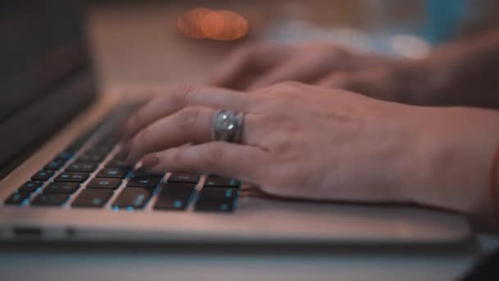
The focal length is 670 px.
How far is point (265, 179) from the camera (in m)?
0.299
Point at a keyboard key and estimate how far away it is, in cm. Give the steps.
Pixel: (93, 198)
Edge pixels: (71, 204), (112, 194)
Apparent size = √((112 - 71)² + (204 - 194)²) = 42 px
Actual size ≈ 1.8 cm
Depth = focal length × actual size / apparent size = 670 × 1.8 / 42 = 28.7 cm
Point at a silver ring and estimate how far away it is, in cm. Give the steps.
Pixel: (227, 126)
Edge pixels: (211, 138), (243, 113)
Apparent size = √((243 - 211)² + (138 - 113)²) = 41 px
Actual size ≈ 1.9 cm
Depth = focal length × actual size / apparent size = 670 × 1.9 / 41 = 31.0 cm
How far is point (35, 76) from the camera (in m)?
0.388
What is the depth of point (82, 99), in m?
0.450
